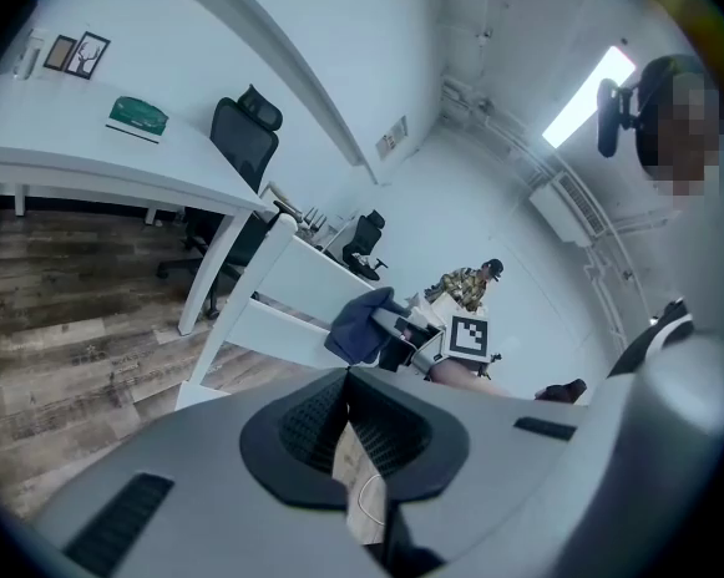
- cloth pixel: (360, 324)
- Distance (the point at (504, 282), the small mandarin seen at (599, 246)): not visible
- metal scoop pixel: no metal scoop visible
- the point at (340, 317) depth estimate: 0.34 meters
